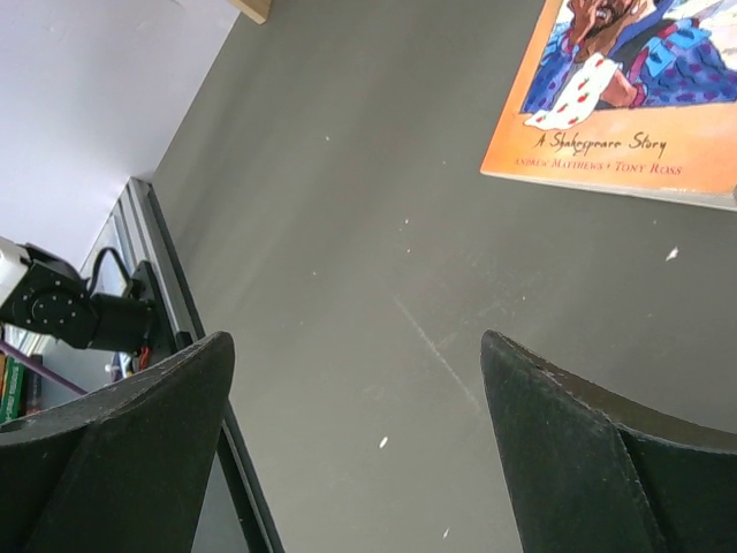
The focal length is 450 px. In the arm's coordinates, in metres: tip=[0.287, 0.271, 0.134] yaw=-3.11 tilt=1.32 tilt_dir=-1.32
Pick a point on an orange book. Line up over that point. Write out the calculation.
Orange book: pixel (620, 106)
Where the gripper would land: (508, 381)
Gap right in the picture ≈ 0.080 m
Gap up in the picture ≈ 0.122 m
Picture right, in the arm's axes = (cos(yaw), sin(yaw)) = (cos(-3.11), sin(-3.11)) = (-1.000, -0.032)
Picture up, in the arm's axes = (-sin(yaw), cos(yaw)) = (0.032, -1.000)
Move = gap right * picture right + gap up * picture up = 0.080 * (-1.000, -0.032) + 0.122 * (0.032, -1.000) = (-0.076, -0.125) m
Goal = tip + move = (0.287, 0.271) + (-0.076, -0.125) = (0.211, 0.146) m
Length of the move = sqrt((-0.076)^2 + (-0.125)^2) = 0.146 m
Lined up before the move (within 0.02 m)? 0.146 >= 0.02, so no
